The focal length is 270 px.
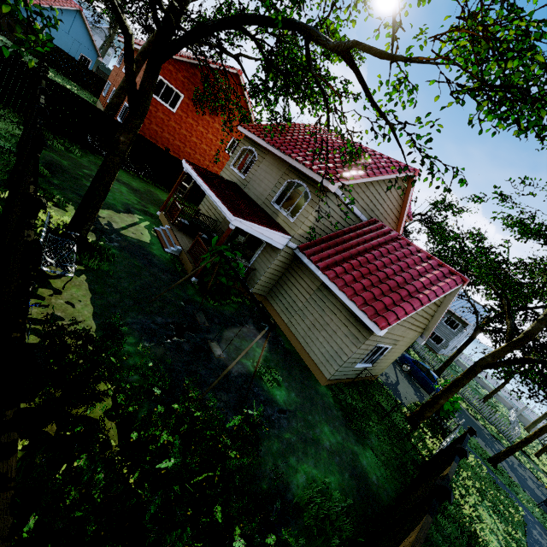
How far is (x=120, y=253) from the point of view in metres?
9.28

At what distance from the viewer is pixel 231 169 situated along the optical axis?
16453mm

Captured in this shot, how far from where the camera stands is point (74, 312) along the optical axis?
20.2 feet

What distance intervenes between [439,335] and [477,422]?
57.3ft

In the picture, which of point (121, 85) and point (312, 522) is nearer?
point (312, 522)

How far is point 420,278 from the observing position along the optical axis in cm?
1111

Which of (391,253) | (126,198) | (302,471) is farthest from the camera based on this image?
(126,198)

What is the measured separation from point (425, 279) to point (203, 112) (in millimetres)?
20355

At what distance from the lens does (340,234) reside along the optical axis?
1321cm

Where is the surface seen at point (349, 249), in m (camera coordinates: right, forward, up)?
(3.50, 12.51, 1.07)

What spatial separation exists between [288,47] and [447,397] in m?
14.3

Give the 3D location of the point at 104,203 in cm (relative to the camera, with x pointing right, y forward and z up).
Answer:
(-710, 1151, 293)

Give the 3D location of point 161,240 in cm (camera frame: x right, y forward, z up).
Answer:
(-495, 1204, 145)

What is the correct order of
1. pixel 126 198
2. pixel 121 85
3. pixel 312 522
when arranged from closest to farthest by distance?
pixel 312 522 < pixel 126 198 < pixel 121 85

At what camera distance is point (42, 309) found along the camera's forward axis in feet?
18.6

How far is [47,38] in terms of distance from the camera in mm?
3984

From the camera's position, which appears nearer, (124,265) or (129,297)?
(129,297)

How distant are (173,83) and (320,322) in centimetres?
2007

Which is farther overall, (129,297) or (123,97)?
(123,97)

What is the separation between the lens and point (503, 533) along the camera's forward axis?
10.6 meters

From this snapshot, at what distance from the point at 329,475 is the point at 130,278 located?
787 centimetres

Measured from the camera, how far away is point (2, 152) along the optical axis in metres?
9.55

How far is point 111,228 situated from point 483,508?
18.4m
